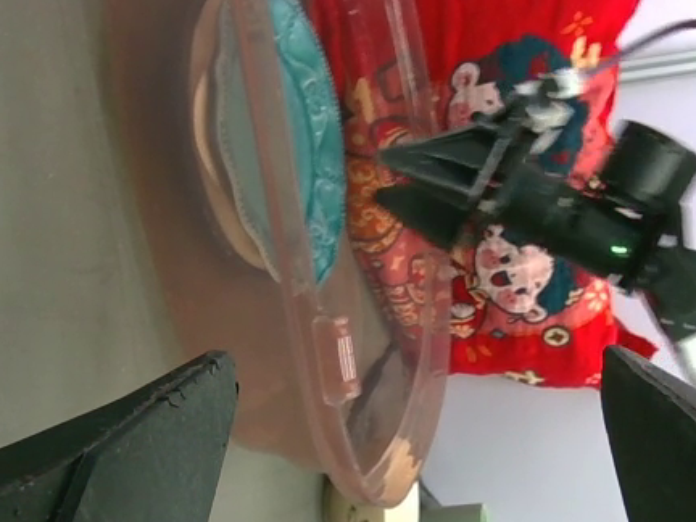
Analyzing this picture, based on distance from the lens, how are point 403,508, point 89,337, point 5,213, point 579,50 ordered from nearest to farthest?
point 5,213 → point 89,337 → point 403,508 → point 579,50

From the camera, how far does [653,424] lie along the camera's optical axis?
0.107 meters

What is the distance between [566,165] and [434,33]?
0.197m

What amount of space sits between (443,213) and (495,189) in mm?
75

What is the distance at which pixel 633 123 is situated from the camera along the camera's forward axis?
0.461 meters

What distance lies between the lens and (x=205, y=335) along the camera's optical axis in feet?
1.199

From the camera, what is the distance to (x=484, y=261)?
2.325 ft

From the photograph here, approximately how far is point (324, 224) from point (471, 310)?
1.072 feet

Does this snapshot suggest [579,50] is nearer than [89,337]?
No

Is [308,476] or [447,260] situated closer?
[308,476]

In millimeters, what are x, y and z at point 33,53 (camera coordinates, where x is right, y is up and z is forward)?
(-135, 89, 286)

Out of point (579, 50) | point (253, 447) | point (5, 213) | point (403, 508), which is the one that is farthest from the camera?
point (579, 50)

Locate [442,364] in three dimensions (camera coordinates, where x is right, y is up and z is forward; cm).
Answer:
(8.4, -9.2, 55.0)

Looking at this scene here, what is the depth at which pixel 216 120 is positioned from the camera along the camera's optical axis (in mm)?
333

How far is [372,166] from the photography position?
0.650 m

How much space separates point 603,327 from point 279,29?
21.54 inches

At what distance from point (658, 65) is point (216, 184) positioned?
775mm

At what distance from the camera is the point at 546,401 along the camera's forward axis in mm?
874

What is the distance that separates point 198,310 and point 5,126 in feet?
0.452

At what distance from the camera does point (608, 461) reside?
32.91 inches

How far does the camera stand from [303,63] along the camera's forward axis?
470 millimetres

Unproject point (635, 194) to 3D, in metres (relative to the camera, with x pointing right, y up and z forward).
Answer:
(0.214, 0.050, 0.452)

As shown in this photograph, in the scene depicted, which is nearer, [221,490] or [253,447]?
[253,447]
